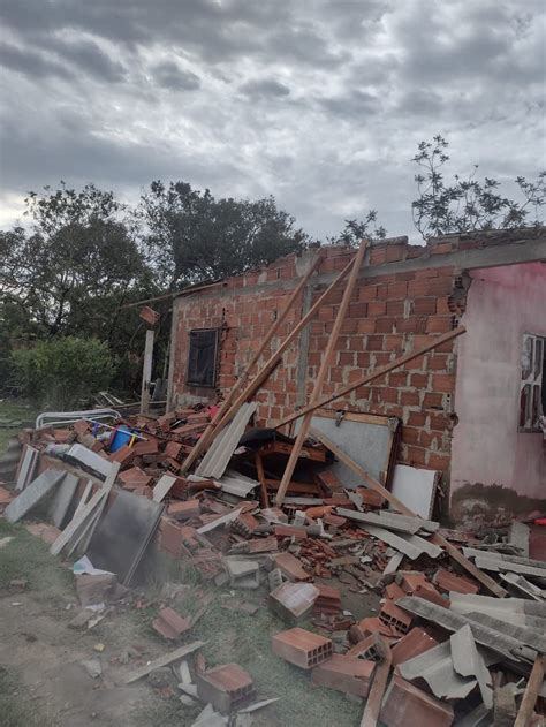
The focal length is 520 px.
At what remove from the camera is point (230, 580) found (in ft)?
12.4

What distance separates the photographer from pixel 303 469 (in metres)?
6.18

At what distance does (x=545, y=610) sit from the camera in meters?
3.47

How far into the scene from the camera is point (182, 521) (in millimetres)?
4746

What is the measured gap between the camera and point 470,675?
2650 millimetres

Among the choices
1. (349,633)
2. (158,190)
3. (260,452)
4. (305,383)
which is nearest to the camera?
(349,633)

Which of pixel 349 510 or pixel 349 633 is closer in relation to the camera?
pixel 349 633

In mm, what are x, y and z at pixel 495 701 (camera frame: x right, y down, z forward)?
(1067, 1615, 2494)

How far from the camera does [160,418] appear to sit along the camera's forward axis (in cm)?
853

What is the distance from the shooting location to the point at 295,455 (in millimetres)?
5418

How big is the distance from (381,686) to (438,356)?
339cm

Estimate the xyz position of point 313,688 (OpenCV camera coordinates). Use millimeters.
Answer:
(222, 1762, 2828)

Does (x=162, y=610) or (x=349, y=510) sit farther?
(x=349, y=510)

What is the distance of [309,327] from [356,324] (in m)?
0.88

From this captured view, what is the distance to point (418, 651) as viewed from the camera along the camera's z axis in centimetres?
298

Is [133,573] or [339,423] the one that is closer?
[133,573]

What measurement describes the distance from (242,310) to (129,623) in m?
5.70

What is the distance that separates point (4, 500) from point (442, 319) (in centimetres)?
535

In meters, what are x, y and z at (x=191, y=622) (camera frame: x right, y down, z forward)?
(-0.53, 1.69, 3.40)

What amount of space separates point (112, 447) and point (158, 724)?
4.87 m

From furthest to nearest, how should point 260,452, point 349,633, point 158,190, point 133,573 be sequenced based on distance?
point 158,190, point 260,452, point 133,573, point 349,633

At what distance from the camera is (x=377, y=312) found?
20.1ft

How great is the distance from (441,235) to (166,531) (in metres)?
4.08
